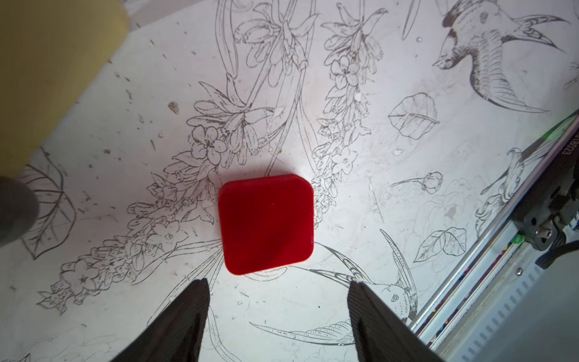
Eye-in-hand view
the red brooch box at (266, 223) vertical alignment error from the gripper's centerline, hand camera: Up 0.4 inches
fingertip approach distance the red brooch box: 1.3 inches
the red brooch box lateral offset from the gripper axis: Left 0.3 inches
